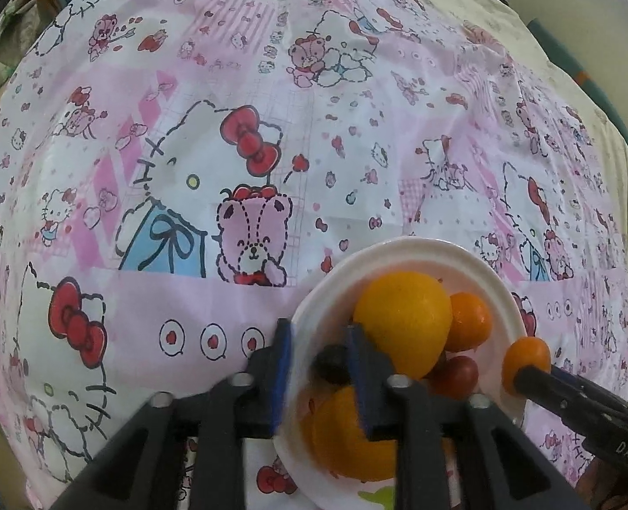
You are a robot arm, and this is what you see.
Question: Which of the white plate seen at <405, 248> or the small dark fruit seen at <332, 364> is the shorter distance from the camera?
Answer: The small dark fruit

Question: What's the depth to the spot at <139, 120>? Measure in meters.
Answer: 0.145 meters

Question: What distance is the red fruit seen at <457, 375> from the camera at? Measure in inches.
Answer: 5.7 inches

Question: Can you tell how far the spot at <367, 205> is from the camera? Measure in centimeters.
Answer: 17.4 centimeters

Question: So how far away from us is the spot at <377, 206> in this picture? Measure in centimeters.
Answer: 17.5 centimeters

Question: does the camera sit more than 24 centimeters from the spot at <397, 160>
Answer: No

